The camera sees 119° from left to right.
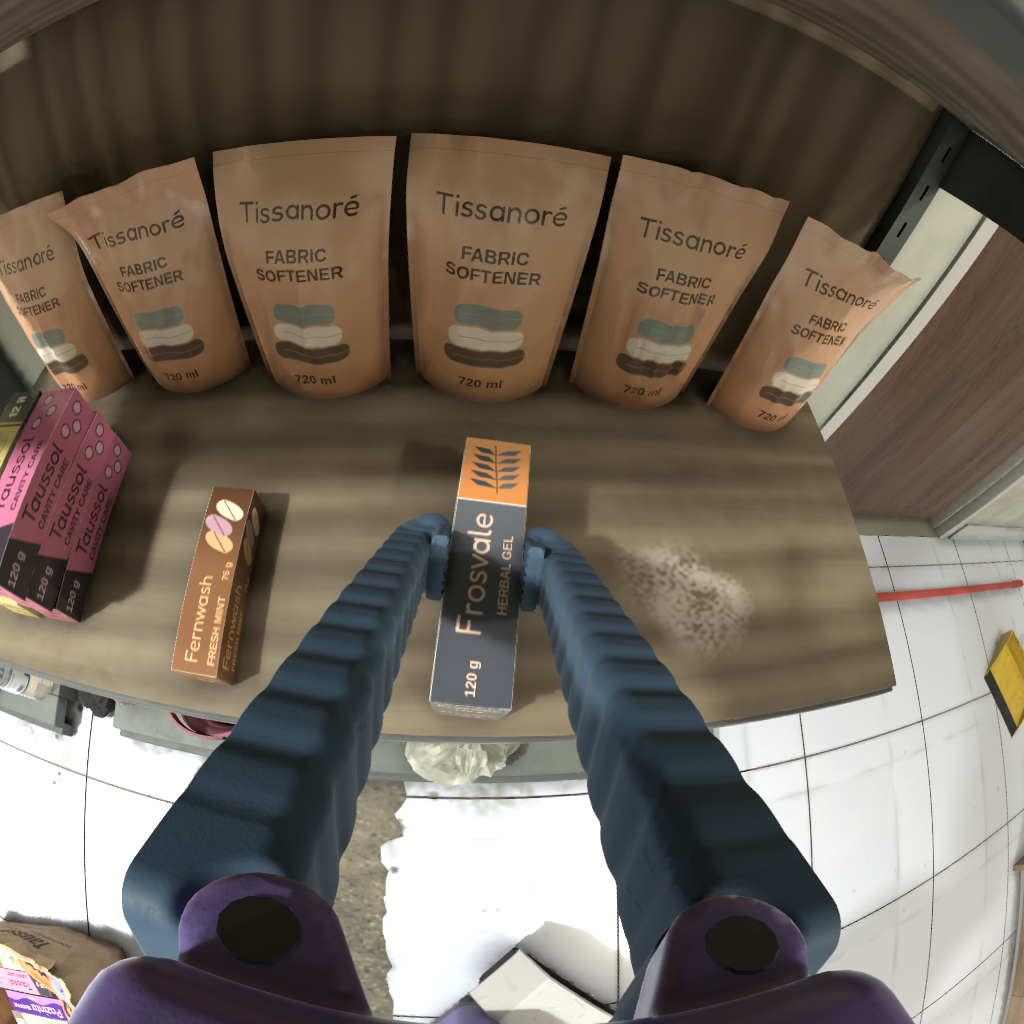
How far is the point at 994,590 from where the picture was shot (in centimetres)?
101.1

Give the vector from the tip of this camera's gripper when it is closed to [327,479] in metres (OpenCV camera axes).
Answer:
(-0.138, -0.057, 0.092)

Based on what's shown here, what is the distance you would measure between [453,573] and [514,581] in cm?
3.5

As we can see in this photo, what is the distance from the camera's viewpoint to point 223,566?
312mm

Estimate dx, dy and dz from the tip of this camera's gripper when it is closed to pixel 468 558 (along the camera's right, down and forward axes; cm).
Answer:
(-0.8, -0.3, -1.8)

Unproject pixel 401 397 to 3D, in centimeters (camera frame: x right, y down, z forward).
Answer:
(-10.3, -10.7, 44.5)

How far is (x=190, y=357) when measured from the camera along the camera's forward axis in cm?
38.1

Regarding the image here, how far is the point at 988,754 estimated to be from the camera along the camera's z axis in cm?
75.1

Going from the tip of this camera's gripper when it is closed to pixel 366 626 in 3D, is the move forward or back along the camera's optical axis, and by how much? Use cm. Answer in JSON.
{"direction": "back", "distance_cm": 16.8}

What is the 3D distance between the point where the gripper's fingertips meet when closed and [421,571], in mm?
72

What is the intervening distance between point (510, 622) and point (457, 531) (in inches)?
2.48

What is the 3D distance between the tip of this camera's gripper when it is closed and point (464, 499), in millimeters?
40

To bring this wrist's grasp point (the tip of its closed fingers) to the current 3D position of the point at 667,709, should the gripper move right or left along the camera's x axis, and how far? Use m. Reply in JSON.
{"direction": "right", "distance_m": 0.053}

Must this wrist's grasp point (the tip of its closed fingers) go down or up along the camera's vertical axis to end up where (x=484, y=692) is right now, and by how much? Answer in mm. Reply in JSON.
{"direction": "down", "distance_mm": 65}

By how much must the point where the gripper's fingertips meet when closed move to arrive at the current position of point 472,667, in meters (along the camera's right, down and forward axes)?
(-0.004, 0.053, -0.049)

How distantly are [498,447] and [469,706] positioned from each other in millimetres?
166

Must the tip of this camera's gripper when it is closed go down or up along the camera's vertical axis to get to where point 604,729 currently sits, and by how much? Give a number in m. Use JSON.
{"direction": "down", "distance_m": 0.022}

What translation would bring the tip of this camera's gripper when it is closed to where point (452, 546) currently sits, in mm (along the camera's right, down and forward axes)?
(-18, -10, -16)

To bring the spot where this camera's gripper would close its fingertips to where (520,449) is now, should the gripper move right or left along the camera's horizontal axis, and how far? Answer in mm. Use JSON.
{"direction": "right", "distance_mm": 22}

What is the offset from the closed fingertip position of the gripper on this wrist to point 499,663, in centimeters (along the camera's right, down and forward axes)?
(1.0, 5.1, -4.6)
